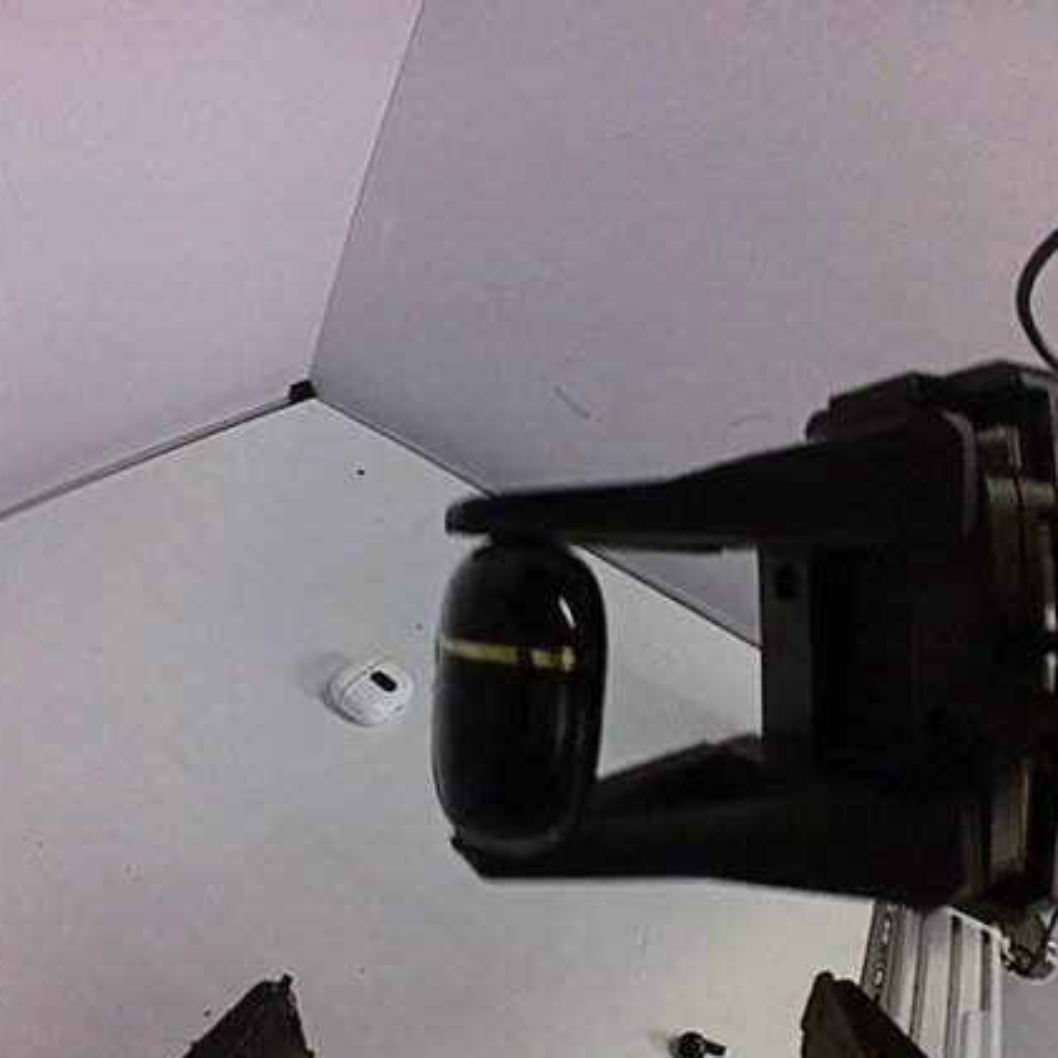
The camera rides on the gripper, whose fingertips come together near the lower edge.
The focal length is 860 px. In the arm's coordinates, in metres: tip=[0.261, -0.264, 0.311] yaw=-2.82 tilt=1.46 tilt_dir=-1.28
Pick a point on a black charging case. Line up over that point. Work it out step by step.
Black charging case: at (516, 699)
Where the gripper would land: below the image
Offset right in the image ≈ -0.013 m
Offset up in the image ≈ 0.034 m
Image right, in the arm's axes = (cos(yaw), sin(yaw)) = (cos(-2.82), sin(-2.82)) = (-0.949, -0.316)
Image up, in the arm's axes = (-sin(yaw), cos(yaw)) = (0.316, -0.949)
Move = offset right × image right + offset up × image up = -0.013 × (-0.949, -0.316) + 0.034 × (0.316, -0.949) = (0.023, -0.028) m
New position = tip + move = (0.261, -0.264) + (0.023, -0.028) = (0.284, -0.292) m
Distance to move = √(0.023² + (-0.028)²) = 0.036 m
Lined up to begin with (within 0.02 m)? 0.036 ≥ 0.02, so no
